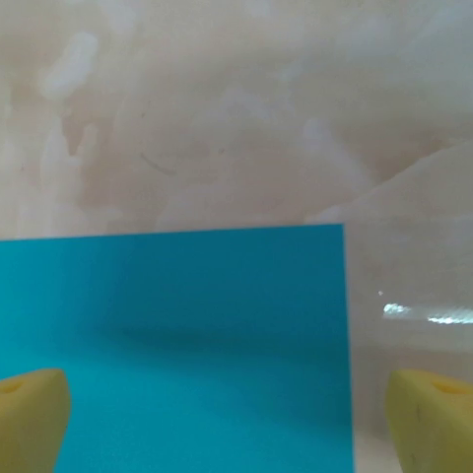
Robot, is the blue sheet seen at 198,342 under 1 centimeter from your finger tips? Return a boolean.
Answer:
False
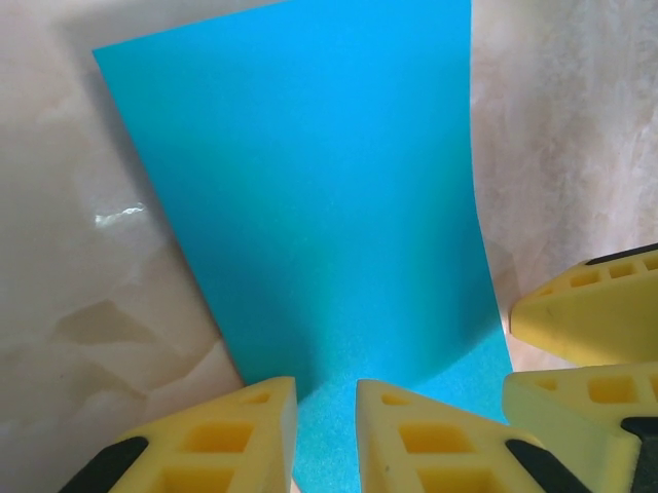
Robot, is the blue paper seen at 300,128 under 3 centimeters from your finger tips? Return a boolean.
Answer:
False
